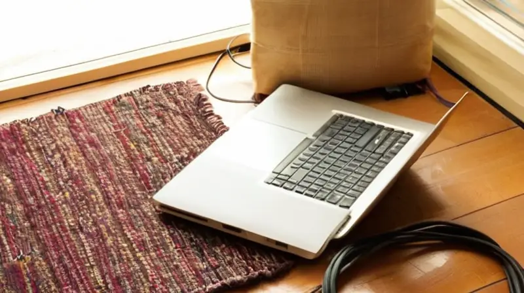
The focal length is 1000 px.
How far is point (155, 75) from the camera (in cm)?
178.4
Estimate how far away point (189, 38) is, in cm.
184.6
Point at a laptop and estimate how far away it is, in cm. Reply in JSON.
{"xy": [297, 171], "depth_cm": 143.6}
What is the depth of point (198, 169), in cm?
144.8
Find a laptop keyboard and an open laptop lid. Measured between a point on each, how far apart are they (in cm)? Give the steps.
Laptop keyboard: at (340, 161), depth ≈ 145.6 cm
Open laptop lid: at (437, 129), depth ≈ 138.9 cm
Gap in the image plane ≈ 13.7 cm
Depth gap = 145.6 - 138.9 = 6.7 cm
Total distance = √(gap in the image plane² + depth gap²) = √(13.7² + 6.7²) = 15.3 cm
